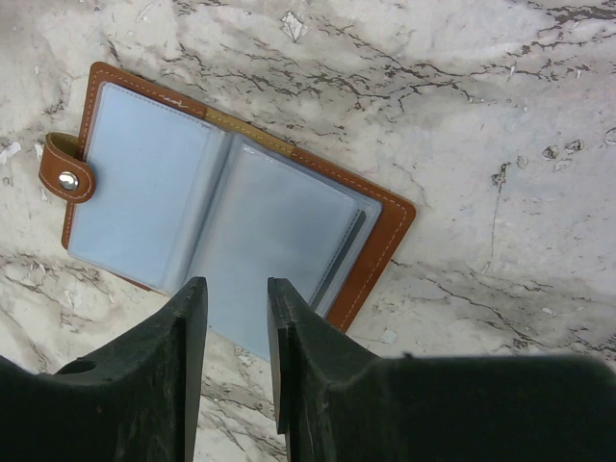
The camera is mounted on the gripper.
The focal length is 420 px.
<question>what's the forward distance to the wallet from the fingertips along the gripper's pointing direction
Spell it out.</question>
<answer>Fifty millimetres.</answer>
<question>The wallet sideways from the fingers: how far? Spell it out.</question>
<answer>Ten millimetres to the left.</answer>
